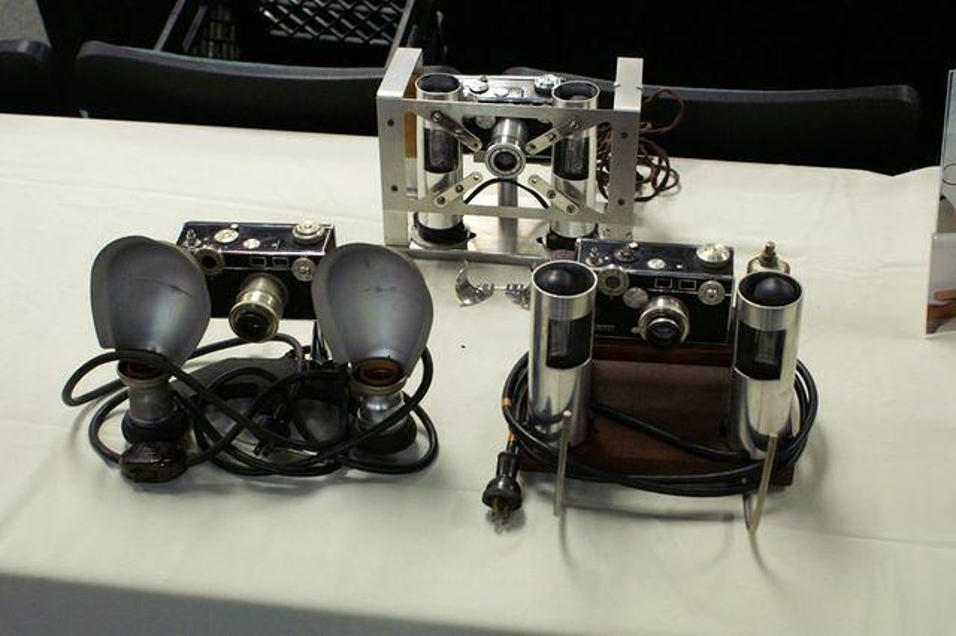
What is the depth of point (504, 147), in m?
1.396
